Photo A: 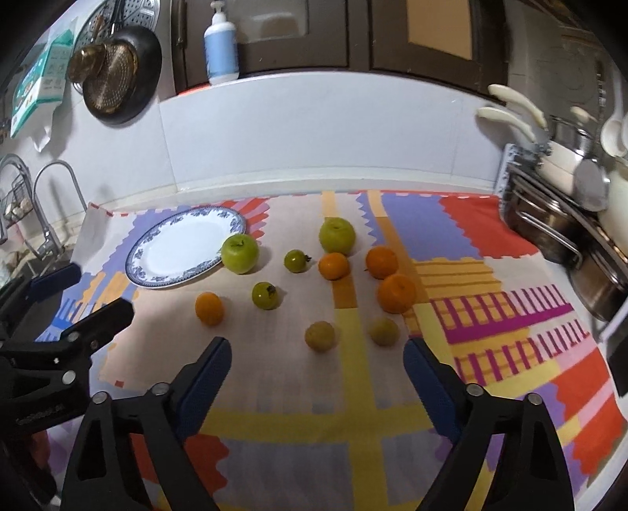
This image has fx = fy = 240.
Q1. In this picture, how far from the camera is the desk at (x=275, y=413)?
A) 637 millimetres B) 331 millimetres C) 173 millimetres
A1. C) 173 millimetres

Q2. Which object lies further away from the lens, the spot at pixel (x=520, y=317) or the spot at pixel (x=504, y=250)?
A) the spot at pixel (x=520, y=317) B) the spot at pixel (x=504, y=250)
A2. B) the spot at pixel (x=504, y=250)

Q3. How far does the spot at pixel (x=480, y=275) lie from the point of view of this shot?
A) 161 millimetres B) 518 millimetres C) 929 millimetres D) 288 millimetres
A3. D) 288 millimetres

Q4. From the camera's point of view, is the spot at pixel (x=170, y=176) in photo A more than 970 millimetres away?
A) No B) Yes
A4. A) No

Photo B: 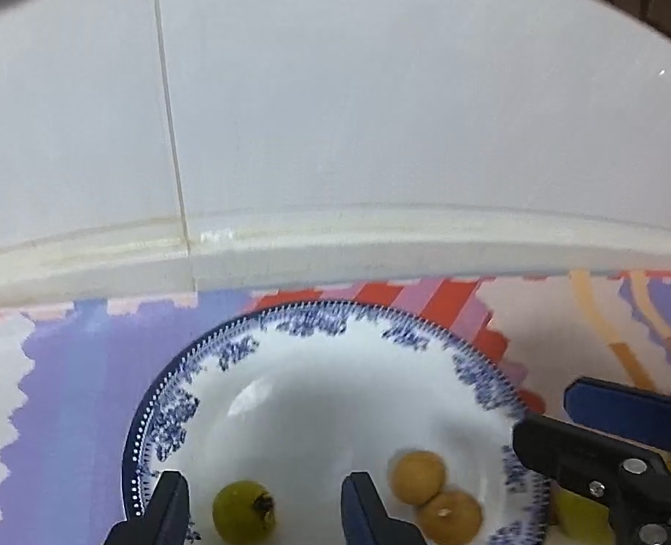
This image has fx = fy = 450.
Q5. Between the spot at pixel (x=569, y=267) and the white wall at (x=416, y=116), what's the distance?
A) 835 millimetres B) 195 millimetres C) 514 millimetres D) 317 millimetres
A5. B) 195 millimetres

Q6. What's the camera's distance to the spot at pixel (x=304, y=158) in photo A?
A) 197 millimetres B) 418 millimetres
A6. B) 418 millimetres

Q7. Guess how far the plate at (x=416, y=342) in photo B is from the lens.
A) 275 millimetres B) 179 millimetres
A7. A) 275 millimetres

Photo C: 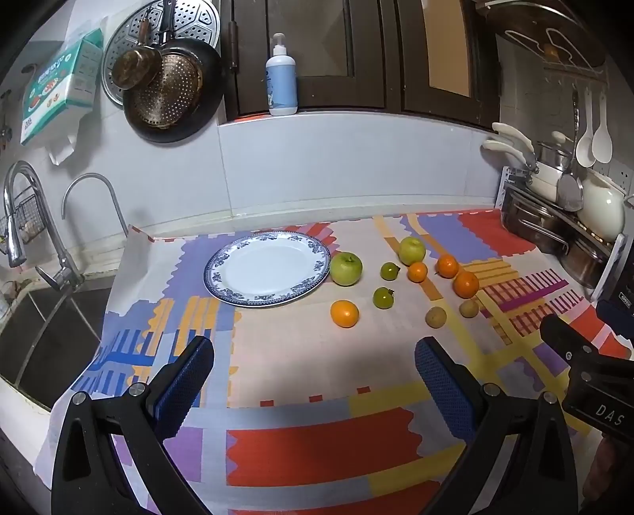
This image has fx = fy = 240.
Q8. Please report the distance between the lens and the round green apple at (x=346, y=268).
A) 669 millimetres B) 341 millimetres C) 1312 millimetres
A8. B) 341 millimetres

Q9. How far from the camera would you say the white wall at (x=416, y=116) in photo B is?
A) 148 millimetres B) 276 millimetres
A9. B) 276 millimetres

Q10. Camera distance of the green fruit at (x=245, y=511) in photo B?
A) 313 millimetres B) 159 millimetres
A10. B) 159 millimetres

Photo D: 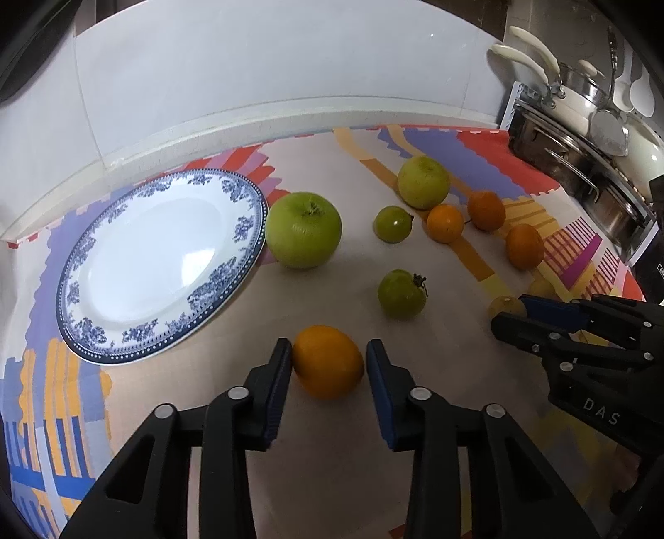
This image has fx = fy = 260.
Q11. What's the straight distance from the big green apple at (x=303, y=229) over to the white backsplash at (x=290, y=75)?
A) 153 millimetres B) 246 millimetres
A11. B) 246 millimetres

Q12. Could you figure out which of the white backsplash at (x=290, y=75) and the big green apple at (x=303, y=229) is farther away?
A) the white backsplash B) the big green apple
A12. A) the white backsplash

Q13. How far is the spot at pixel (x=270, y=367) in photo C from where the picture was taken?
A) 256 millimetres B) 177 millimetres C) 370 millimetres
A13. A) 256 millimetres

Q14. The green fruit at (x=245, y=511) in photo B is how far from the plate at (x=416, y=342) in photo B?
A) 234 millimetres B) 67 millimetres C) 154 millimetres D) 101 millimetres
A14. C) 154 millimetres

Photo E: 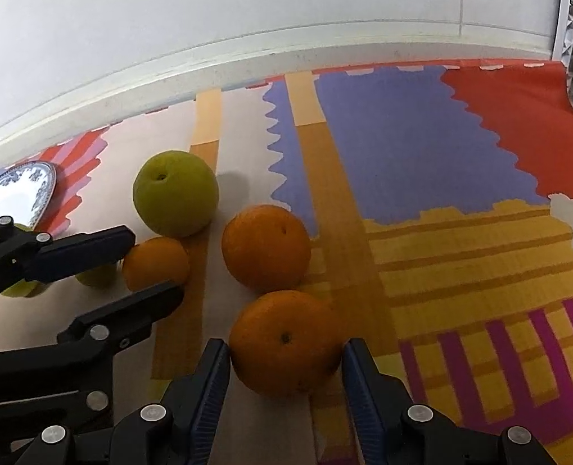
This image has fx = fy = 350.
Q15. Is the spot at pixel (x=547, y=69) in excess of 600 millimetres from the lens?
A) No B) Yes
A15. A) No

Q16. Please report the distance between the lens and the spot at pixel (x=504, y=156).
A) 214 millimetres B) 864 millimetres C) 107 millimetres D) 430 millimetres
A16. A) 214 millimetres

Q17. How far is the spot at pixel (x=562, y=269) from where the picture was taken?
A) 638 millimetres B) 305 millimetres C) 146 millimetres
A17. C) 146 millimetres

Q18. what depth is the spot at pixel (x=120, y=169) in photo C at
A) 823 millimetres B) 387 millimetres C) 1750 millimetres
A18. B) 387 millimetres

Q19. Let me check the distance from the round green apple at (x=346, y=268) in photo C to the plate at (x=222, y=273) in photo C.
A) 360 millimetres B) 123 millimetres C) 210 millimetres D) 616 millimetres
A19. C) 210 millimetres

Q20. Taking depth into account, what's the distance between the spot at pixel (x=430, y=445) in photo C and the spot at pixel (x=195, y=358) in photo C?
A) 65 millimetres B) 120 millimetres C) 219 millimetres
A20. C) 219 millimetres

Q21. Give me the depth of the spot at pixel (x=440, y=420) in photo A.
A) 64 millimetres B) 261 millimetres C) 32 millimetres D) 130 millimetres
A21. A) 64 millimetres

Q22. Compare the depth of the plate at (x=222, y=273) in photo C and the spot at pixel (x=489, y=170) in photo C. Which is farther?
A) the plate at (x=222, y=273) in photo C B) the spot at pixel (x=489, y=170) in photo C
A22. B) the spot at pixel (x=489, y=170) in photo C

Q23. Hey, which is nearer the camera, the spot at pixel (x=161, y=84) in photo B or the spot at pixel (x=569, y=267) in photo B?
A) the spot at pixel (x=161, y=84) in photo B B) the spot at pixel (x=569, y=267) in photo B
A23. A) the spot at pixel (x=161, y=84) in photo B

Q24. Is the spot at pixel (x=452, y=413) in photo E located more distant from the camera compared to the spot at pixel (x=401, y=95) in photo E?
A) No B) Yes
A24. A) No

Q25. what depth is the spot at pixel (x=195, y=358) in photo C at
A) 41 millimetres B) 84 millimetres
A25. B) 84 millimetres

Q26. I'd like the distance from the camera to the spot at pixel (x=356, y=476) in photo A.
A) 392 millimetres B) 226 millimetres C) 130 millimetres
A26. C) 130 millimetres

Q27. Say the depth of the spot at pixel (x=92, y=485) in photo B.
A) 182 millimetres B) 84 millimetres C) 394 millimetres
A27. A) 182 millimetres

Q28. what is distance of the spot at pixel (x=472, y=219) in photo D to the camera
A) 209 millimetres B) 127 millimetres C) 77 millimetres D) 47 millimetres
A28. A) 209 millimetres

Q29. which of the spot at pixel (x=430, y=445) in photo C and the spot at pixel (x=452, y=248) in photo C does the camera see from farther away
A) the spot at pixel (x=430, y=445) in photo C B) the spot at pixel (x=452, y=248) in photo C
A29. B) the spot at pixel (x=452, y=248) in photo C

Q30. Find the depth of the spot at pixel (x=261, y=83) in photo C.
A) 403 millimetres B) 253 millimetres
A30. A) 403 millimetres

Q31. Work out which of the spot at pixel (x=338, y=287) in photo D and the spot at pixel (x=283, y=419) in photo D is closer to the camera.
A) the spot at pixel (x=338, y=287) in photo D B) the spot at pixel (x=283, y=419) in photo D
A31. B) the spot at pixel (x=283, y=419) in photo D

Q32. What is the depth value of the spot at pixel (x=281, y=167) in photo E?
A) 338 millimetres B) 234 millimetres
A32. B) 234 millimetres

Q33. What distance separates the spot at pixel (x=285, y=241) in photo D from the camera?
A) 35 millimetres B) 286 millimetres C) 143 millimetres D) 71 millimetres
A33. C) 143 millimetres

